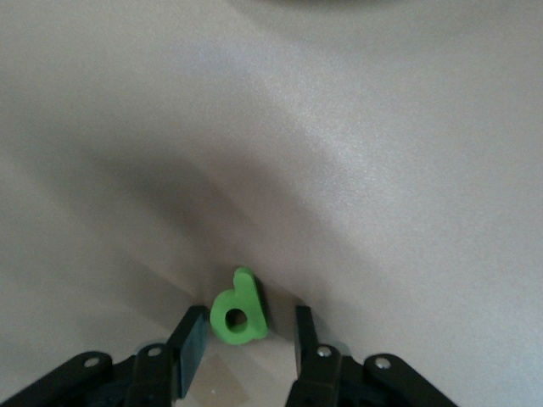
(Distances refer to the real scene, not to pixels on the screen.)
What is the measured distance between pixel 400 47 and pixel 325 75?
0.034 meters

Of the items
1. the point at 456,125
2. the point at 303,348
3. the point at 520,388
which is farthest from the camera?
the point at 520,388

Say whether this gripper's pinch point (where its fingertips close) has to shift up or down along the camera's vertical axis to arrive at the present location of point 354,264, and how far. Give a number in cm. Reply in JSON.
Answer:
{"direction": "up", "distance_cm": 3.2}

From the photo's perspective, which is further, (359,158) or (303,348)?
(359,158)

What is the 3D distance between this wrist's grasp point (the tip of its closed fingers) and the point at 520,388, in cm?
13.9

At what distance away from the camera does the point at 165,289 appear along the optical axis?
0.152 m

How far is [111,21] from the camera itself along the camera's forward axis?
134mm

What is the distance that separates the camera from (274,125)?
14.2cm

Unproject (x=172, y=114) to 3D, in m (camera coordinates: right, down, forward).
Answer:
(-0.043, -0.039, 0.140)

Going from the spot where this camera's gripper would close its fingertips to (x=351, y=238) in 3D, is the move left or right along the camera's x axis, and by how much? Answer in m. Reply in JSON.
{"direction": "right", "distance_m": 0.047}

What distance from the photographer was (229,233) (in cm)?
14.9

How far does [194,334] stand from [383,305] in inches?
3.45

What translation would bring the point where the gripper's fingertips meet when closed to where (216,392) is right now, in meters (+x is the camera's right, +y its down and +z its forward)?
(-0.017, 0.033, -0.003)

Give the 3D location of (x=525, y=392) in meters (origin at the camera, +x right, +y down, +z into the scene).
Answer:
(0.127, 0.095, 0.165)

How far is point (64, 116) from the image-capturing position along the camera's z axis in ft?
0.455

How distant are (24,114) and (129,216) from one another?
6.1 cm

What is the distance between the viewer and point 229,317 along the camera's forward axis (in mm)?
152

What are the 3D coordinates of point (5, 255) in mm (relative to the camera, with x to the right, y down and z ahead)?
(-121, 23, 147)

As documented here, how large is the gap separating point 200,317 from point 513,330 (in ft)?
0.498

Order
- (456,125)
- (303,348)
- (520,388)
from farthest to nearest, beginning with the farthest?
1. (520,388)
2. (456,125)
3. (303,348)

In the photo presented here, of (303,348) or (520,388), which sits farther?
(520,388)

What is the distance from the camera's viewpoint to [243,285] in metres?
0.144

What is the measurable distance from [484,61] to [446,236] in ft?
0.258

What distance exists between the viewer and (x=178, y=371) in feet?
0.391

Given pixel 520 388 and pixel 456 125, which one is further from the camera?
pixel 520 388

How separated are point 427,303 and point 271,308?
0.074 meters

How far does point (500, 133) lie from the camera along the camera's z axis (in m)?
0.145
